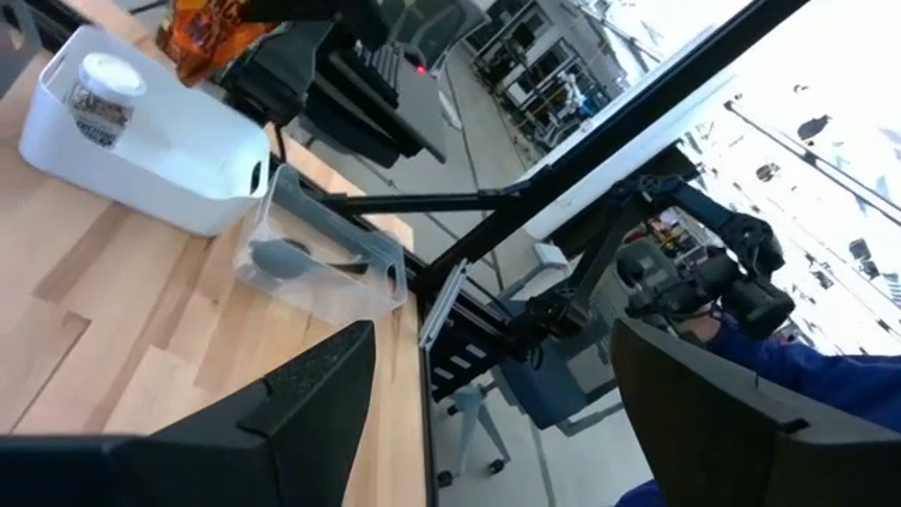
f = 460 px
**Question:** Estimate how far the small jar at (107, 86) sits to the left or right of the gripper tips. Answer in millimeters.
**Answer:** left: 291 mm

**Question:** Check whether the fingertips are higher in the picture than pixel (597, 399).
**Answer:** yes

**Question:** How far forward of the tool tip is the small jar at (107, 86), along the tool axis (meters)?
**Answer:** 0.291 m

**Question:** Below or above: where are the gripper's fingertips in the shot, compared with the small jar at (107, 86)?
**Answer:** below

